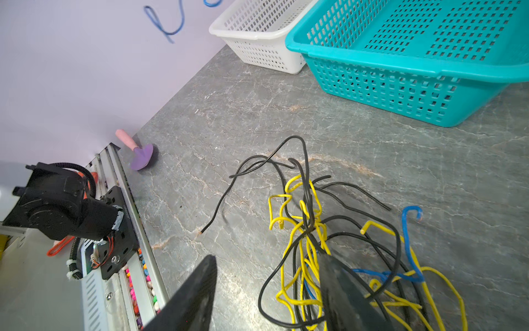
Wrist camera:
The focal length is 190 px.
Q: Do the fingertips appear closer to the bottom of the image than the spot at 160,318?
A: no
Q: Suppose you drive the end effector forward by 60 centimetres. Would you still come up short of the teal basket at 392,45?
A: no
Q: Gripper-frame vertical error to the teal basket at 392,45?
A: 10.8 centimetres up
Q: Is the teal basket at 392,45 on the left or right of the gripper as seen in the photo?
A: right
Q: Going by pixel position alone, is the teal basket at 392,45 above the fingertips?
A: yes
